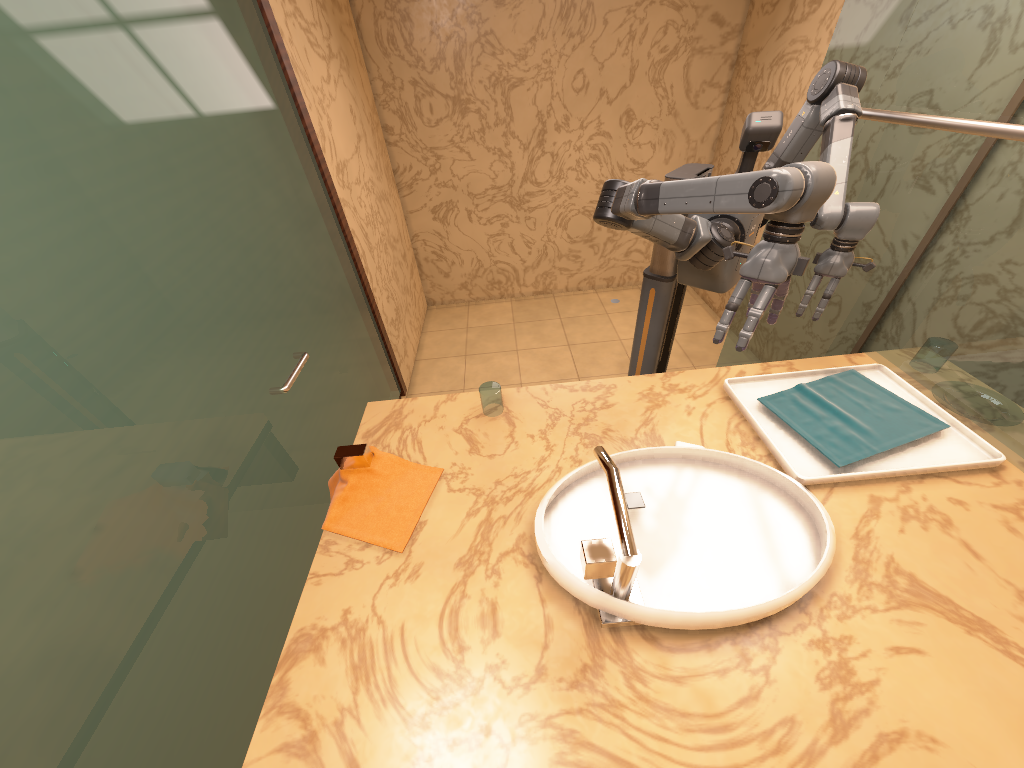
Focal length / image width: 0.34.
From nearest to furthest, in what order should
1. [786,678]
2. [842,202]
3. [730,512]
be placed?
[786,678] < [730,512] < [842,202]

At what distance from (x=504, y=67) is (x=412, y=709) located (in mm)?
3206

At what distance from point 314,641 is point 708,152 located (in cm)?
363.1

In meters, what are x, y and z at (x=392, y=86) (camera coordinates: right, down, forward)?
(-0.797, -1.983, 2.475)

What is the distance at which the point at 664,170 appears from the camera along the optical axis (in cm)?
289.9

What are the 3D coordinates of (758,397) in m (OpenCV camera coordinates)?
(0.747, 0.041, 1.126)

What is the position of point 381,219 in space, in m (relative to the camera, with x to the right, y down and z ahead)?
(-0.848, -1.069, 2.414)

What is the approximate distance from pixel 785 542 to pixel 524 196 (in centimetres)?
288.2

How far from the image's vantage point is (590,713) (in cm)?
62.2

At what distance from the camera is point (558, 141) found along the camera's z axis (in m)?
2.733

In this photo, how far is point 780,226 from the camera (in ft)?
2.177

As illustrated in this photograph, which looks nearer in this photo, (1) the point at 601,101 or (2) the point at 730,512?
(2) the point at 730,512

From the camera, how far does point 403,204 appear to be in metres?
2.948

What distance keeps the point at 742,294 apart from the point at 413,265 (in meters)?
2.870

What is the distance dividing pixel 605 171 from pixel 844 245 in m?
2.211

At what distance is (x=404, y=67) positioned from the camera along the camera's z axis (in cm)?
241.7

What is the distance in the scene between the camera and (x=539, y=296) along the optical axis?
3508mm

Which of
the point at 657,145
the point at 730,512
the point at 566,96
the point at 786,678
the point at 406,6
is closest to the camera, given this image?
the point at 786,678

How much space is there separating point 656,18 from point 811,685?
331.2cm

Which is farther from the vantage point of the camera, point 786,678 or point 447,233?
point 447,233

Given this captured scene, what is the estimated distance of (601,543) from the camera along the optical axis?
0.606 meters

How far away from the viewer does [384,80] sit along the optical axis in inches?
96.58

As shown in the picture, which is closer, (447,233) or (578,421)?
(578,421)
